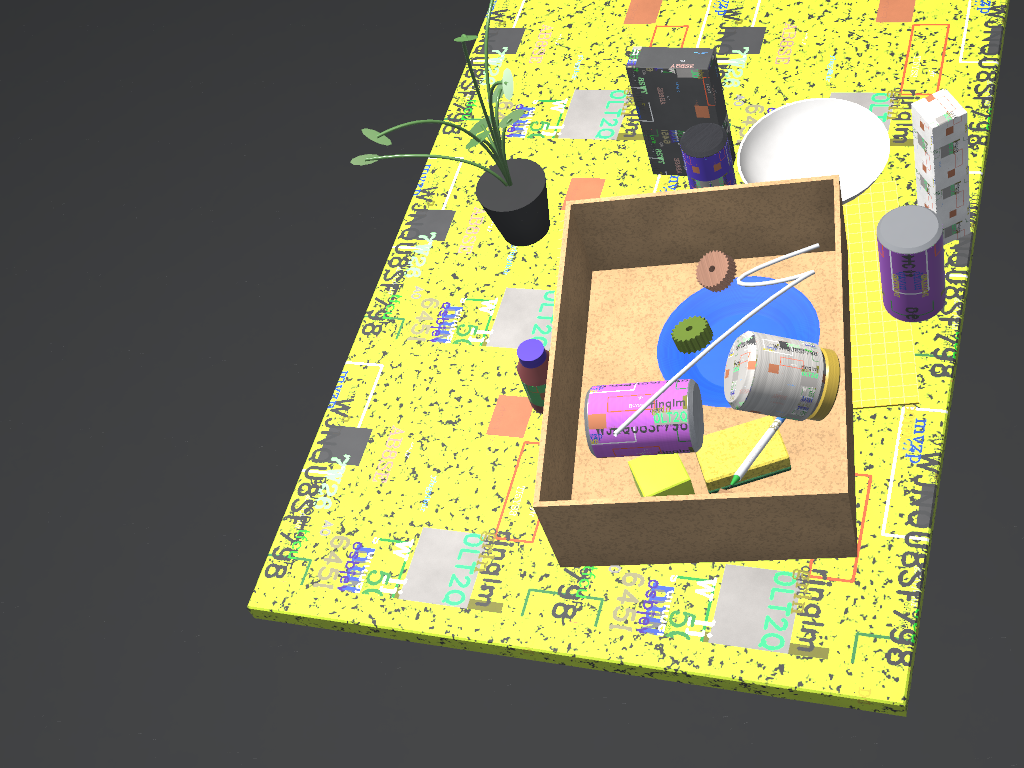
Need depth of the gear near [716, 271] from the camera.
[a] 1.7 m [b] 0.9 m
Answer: a
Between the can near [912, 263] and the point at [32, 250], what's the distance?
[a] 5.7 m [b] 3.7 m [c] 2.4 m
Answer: c
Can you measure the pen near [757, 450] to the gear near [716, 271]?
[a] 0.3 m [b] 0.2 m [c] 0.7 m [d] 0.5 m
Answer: b
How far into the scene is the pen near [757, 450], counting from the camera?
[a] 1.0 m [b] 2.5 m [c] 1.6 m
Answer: c
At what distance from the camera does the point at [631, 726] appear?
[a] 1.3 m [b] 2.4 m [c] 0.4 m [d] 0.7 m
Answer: b
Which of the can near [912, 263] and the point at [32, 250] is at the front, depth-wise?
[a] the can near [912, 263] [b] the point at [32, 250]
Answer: a
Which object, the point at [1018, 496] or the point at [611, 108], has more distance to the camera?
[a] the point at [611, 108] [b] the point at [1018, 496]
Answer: b
